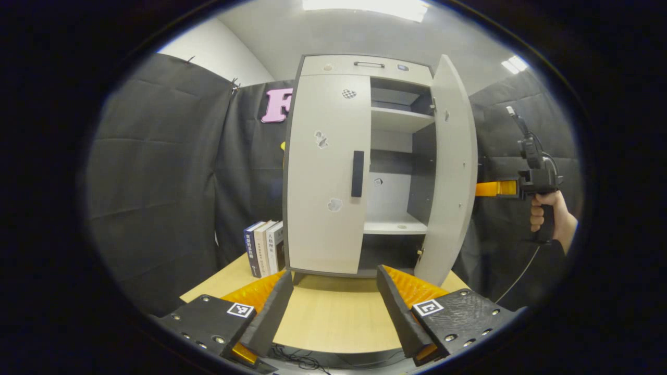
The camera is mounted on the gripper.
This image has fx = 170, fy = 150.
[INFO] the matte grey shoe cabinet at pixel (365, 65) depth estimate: 17.5 in
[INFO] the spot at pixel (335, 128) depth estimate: 19.3 in
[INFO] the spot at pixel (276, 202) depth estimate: 40.5 in
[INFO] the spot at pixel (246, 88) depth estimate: 38.0 in
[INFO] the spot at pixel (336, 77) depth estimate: 18.2 in
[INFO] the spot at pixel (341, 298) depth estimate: 21.1 in
